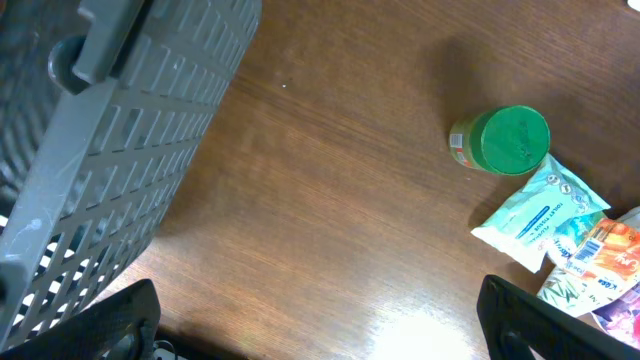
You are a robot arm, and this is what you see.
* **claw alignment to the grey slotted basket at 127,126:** left by 10.4 cm, up by 2.2 cm
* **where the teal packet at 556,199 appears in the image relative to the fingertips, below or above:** above
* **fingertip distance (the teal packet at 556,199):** 35.9 cm
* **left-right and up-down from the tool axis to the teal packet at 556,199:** right by 25.4 cm, down by 9.9 cm
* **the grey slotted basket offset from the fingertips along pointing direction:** 9.8 cm
